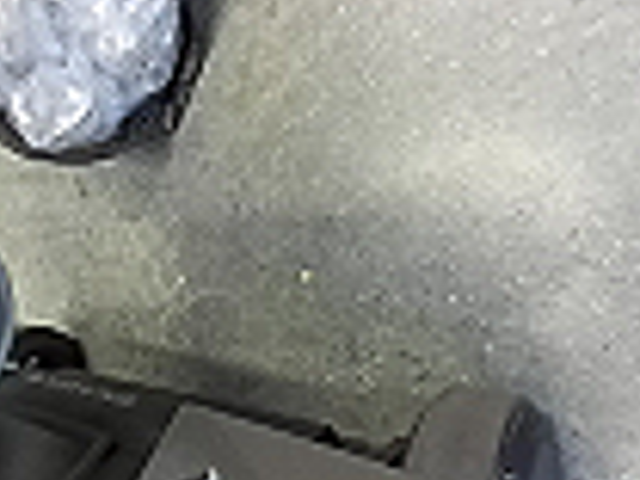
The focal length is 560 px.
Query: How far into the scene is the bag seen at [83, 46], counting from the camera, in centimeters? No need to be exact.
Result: 50 cm
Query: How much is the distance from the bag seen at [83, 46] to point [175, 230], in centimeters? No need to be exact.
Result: 21 cm
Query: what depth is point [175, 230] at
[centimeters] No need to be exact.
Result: 61 cm
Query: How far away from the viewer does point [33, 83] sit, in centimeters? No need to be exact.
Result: 50 cm
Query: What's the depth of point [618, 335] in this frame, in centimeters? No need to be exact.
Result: 37 cm
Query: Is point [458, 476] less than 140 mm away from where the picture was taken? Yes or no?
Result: no
